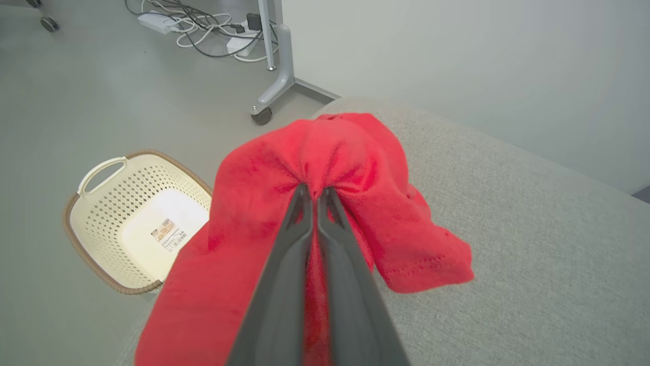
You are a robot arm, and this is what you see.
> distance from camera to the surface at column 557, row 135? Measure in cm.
54.7
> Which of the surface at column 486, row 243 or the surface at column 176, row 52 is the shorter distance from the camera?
surface at column 486, row 243
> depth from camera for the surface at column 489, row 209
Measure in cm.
28.6
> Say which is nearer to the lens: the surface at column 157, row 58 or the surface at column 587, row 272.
surface at column 587, row 272
